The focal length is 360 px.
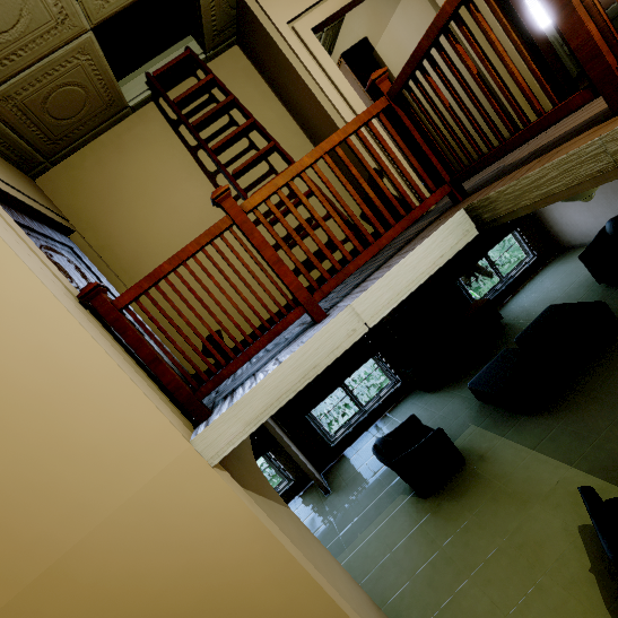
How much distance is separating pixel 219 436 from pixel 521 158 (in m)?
2.64

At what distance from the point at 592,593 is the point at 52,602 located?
373 centimetres

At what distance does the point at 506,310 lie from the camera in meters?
7.70

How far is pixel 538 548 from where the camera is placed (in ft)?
10.7

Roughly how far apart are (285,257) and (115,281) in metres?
1.83

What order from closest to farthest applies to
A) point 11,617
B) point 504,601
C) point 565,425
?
point 11,617 < point 504,601 < point 565,425

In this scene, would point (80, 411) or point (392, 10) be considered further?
point (392, 10)

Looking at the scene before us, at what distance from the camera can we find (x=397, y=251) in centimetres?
283

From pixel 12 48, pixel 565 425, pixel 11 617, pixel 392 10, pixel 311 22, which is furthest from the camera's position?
pixel 392 10

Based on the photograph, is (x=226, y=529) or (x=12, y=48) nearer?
(x=226, y=529)

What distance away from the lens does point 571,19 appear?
60.0 inches

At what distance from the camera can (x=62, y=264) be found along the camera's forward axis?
9.67 feet

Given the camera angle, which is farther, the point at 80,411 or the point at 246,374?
the point at 246,374

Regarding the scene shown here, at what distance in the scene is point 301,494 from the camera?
6.97m

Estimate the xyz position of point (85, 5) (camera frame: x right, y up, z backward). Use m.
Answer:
(-1.61, 2.18, -2.72)

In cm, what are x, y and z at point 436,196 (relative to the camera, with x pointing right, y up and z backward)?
(93, 81, -267)

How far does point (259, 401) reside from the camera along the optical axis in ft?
6.91

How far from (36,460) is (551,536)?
4162 mm

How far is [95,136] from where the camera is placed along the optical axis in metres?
3.89

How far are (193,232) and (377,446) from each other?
145 inches

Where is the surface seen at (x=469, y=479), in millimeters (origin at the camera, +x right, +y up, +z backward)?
(2032, -2172, -4480)

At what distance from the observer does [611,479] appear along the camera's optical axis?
11.0 ft

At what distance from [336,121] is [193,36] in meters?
1.84
